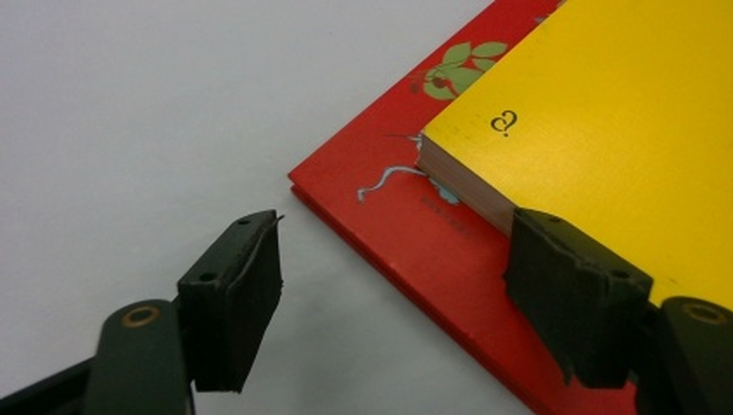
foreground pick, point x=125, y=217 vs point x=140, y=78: point x=125, y=217
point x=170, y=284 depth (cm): 12.5
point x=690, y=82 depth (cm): 10.0
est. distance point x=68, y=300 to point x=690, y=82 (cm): 20.0
